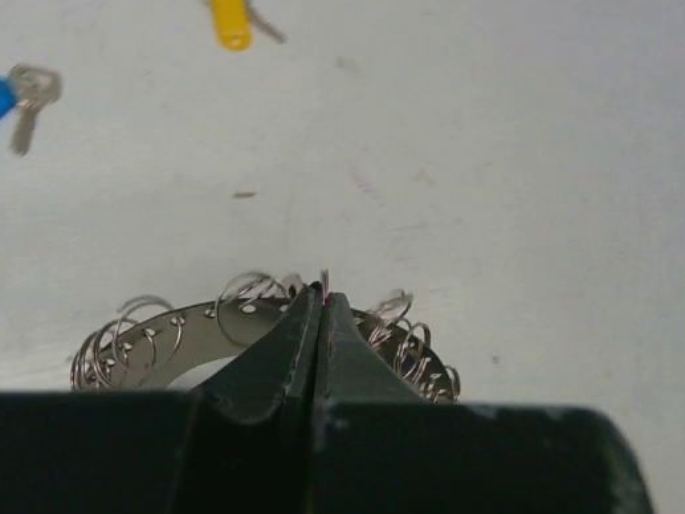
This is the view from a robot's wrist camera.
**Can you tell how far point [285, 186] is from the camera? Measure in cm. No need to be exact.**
Roughly 31 cm.

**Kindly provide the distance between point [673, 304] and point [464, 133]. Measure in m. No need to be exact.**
Somewhere around 0.22 m.

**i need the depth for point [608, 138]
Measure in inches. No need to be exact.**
The camera is 17 in from point [608, 138].

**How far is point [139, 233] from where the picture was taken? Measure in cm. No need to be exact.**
27 cm.

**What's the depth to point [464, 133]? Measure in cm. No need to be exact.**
About 38 cm from the camera.

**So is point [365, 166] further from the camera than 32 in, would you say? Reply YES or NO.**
NO.

